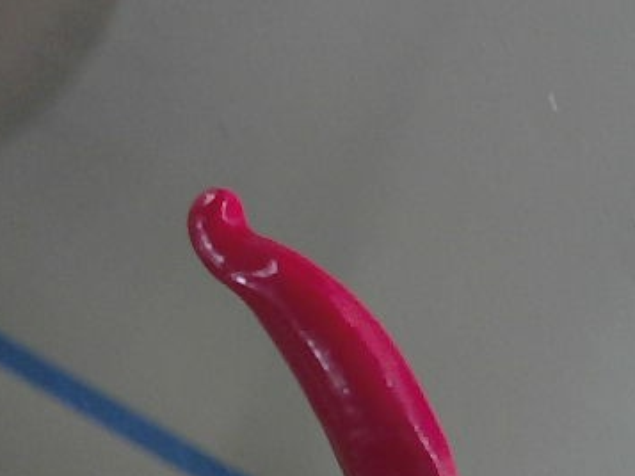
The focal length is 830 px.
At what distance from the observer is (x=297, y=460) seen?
28.4 centimetres

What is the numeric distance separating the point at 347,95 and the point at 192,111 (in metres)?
0.059

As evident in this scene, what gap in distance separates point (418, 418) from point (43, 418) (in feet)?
0.574

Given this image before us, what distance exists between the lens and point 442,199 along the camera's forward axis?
0.317m

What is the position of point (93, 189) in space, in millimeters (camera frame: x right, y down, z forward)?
(-79, -17, 304)

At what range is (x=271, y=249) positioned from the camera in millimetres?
158

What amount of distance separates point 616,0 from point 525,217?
4.36 inches

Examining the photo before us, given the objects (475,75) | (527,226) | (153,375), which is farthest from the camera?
(475,75)

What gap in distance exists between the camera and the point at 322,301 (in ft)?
0.497

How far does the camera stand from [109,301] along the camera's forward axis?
0.295 metres

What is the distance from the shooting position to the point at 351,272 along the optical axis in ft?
1.002

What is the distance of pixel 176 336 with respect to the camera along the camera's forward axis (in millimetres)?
293

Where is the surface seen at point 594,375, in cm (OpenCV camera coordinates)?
(10.4, 5.1, 29.9)

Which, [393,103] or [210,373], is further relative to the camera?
[393,103]

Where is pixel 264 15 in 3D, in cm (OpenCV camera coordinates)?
(-2.0, -8.5, 33.0)

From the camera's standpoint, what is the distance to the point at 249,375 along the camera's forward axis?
11.51 inches

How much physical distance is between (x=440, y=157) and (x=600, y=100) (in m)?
0.074

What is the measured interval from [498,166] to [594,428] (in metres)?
0.108

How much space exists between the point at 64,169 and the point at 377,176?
113 mm

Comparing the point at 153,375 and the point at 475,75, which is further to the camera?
the point at 475,75

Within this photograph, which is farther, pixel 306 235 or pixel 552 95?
pixel 552 95

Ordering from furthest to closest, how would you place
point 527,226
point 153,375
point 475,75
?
1. point 475,75
2. point 527,226
3. point 153,375

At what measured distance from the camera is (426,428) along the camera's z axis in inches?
5.57
